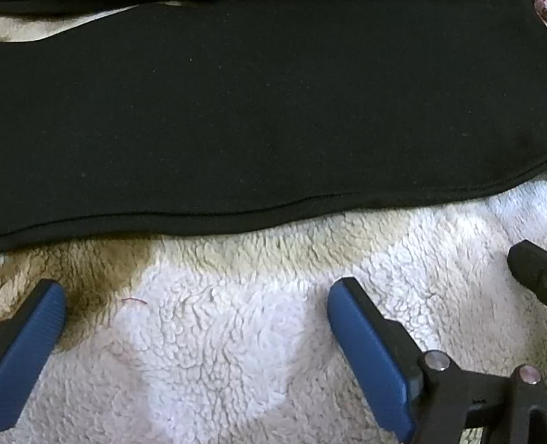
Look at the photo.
Comparing how far the surface at (180, 23) and the surface at (241, 182) are from the camera, the nearer is the surface at (241, 182).
Comparing how far the surface at (243, 11) and the fleece blanket at (199, 345) are from the camera, the nearer is the fleece blanket at (199, 345).
Comparing how far the surface at (499, 45) and the surface at (43, 395) are from the camera, the nearer is the surface at (43, 395).
Comparing how far the surface at (381, 77) and the surface at (96, 264) are from the camera, the nearer is the surface at (96, 264).
